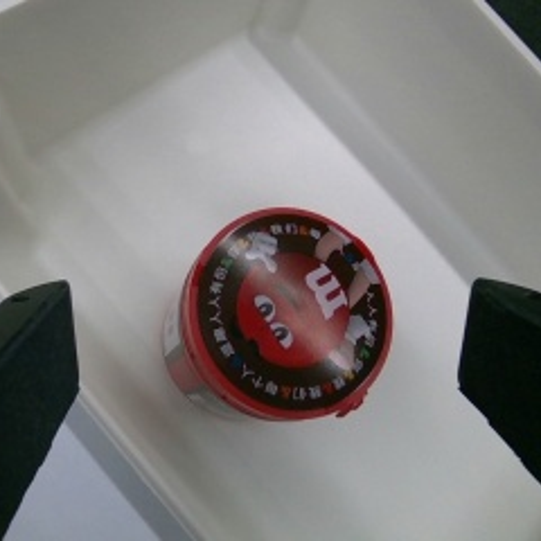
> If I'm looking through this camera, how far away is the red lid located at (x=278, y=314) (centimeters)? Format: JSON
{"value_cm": 14.4}
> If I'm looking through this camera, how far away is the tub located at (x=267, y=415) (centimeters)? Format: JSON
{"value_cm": 14.0}
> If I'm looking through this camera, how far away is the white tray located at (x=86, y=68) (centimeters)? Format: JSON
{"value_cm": 19.4}
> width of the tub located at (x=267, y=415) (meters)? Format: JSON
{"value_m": 0.065}
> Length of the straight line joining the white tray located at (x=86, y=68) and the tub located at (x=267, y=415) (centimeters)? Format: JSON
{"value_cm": 14.9}
